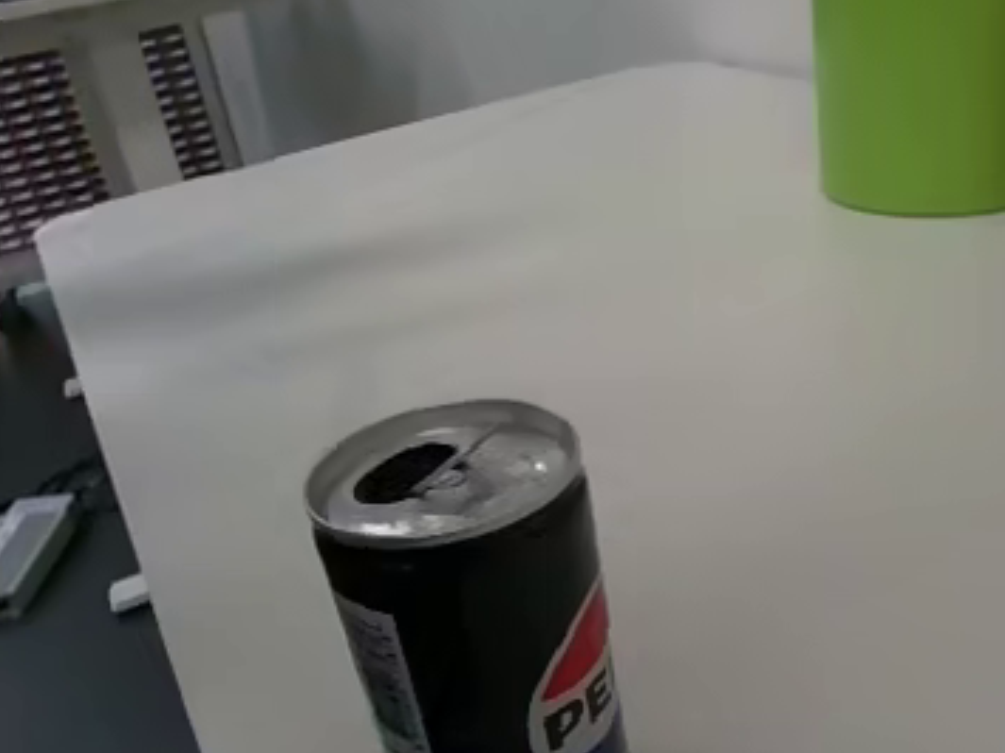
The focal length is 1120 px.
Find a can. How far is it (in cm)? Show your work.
Location: (477, 666)
Edges: (367, 696), (609, 635)
Size in pixels = sqrt((609 - 367)^2 + (696 - 635)^2) = 250 px
Real size: about 4.8 cm
Distance = focal length * real size / size in pixels = 1120 * 4.8 / 250 = 21.5 cm
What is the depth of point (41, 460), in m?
2.435
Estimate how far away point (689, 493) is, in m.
0.385
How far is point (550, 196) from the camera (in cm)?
72.3
